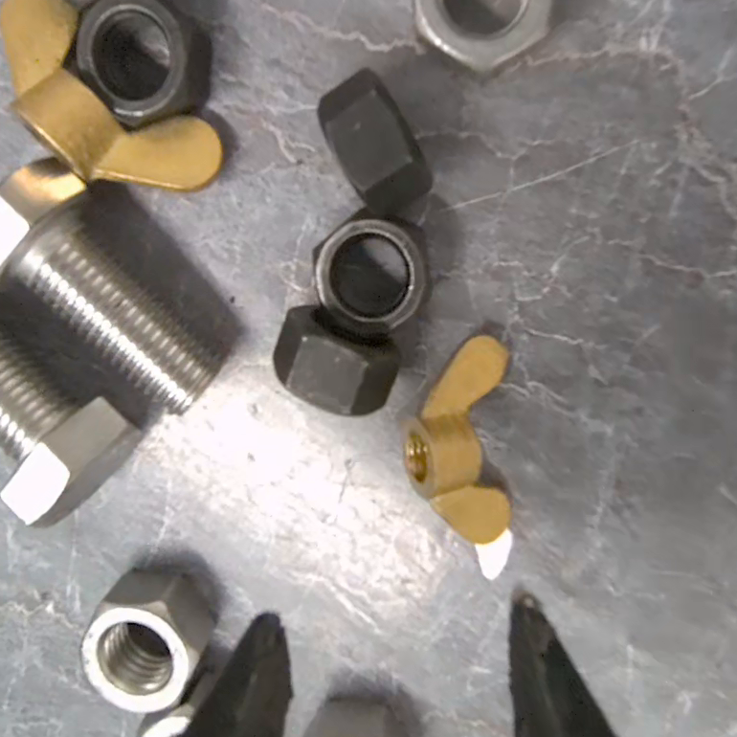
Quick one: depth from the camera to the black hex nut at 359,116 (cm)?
10.7
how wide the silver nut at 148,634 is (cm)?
2.4
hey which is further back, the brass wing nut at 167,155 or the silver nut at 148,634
silver nut
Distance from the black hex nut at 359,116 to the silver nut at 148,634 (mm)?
118
